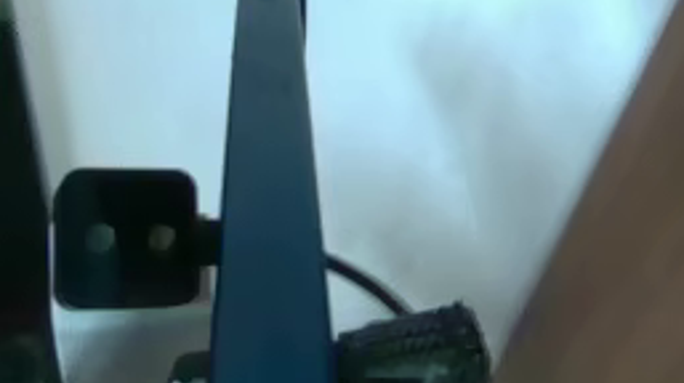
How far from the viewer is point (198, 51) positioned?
50.1 centimetres

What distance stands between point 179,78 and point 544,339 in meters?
0.367

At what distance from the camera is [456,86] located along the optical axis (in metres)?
0.556

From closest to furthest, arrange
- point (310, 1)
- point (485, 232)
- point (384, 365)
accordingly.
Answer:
point (384, 365) → point (310, 1) → point (485, 232)

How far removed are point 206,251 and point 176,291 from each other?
0.016 m

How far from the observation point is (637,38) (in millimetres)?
547

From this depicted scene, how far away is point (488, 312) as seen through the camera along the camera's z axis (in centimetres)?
79.2

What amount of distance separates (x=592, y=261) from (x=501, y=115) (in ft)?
0.413

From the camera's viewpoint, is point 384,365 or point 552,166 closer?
point 384,365

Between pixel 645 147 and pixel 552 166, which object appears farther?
pixel 552 166

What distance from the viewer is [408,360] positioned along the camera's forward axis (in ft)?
0.713

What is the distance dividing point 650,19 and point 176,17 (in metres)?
0.289

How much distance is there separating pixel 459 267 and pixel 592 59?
0.764ft

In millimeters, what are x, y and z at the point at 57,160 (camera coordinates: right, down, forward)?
(-185, -20, 550)

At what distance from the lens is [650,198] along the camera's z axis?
21.50 inches

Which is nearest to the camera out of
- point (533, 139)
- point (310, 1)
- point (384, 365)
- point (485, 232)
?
point (384, 365)

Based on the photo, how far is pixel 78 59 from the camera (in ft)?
1.615

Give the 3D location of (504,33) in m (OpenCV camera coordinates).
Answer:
(0.098, -0.097, 0.526)

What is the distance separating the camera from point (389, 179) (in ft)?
2.048

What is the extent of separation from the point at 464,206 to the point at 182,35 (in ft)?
0.885

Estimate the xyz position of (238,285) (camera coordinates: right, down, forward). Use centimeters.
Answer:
(-1.1, 1.0, 9.1)

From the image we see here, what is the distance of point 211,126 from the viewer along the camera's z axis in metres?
0.552
